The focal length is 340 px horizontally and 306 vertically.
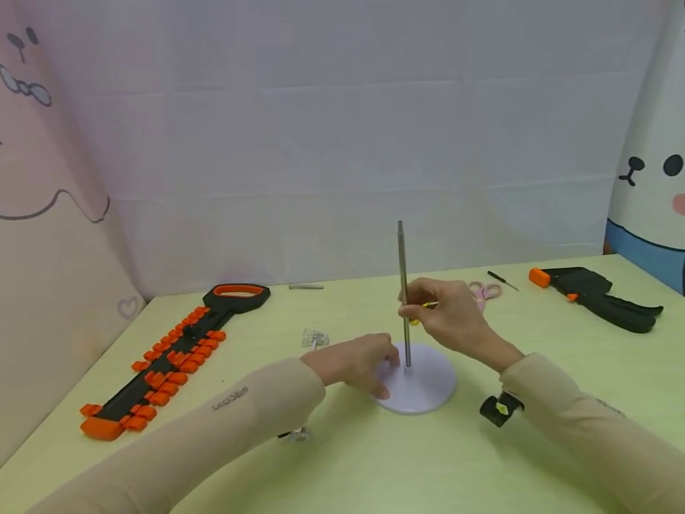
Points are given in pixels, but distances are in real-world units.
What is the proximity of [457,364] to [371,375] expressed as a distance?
6.13 inches

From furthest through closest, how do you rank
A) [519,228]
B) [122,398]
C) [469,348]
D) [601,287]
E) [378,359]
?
[519,228] > [601,287] > [122,398] > [378,359] > [469,348]

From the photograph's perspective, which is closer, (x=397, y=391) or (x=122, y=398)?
(x=397, y=391)

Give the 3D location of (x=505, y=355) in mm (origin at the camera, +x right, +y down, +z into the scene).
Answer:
(166, 111, 334)

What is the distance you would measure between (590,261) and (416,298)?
50.5cm

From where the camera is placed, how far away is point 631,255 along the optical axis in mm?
630

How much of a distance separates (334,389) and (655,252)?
0.63 meters

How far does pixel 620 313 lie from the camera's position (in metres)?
0.50

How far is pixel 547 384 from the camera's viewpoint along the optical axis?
29.8cm

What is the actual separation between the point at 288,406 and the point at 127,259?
0.55 m

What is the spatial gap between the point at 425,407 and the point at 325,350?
0.524ft

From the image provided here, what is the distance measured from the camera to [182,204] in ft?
2.15

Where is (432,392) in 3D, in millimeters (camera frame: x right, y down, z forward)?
(118, 197, 439)

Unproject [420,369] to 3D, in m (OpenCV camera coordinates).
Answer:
(0.112, 0.177, 0.477)

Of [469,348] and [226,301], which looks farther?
[226,301]

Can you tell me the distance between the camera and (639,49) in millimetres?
529

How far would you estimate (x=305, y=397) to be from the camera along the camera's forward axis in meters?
0.33

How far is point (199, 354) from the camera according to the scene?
56.0 cm

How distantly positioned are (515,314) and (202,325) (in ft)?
1.77

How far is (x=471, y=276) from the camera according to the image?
0.67 m

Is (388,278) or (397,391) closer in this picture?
(397,391)

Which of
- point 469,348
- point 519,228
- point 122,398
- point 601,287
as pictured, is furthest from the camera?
point 519,228

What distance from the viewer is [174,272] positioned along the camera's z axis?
71.7 cm
